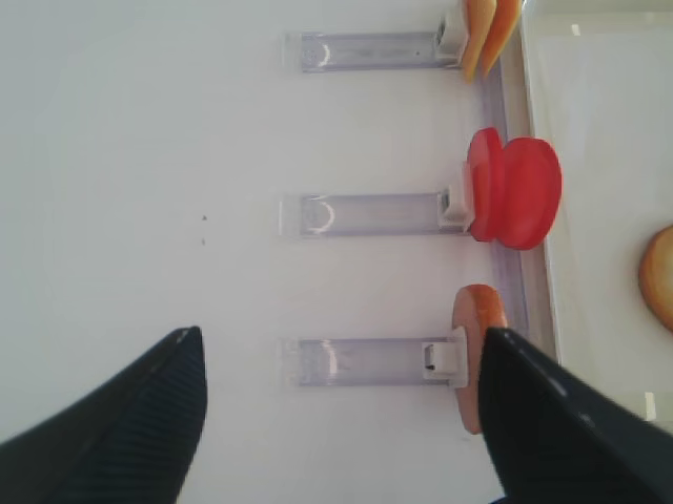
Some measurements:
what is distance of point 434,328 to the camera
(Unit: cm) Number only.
38.5
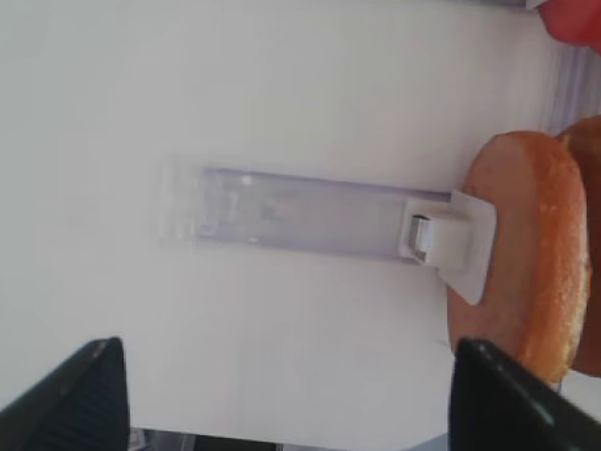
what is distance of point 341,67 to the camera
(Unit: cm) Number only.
27.9
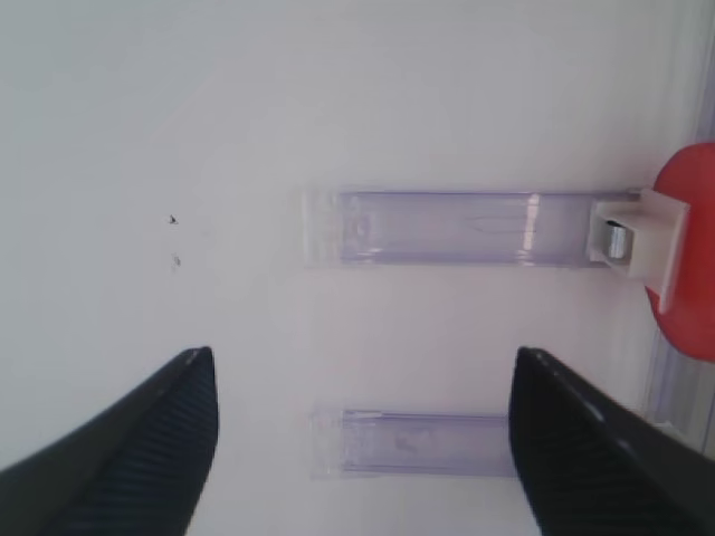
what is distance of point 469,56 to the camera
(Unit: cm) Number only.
22.7
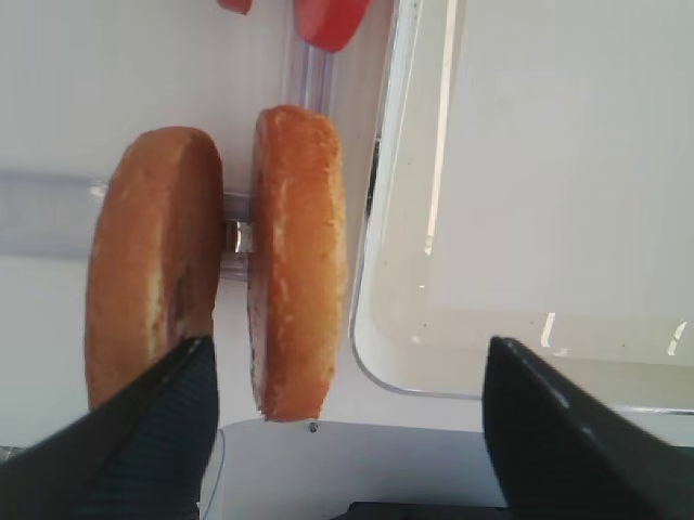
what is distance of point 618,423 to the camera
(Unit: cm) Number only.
8.2
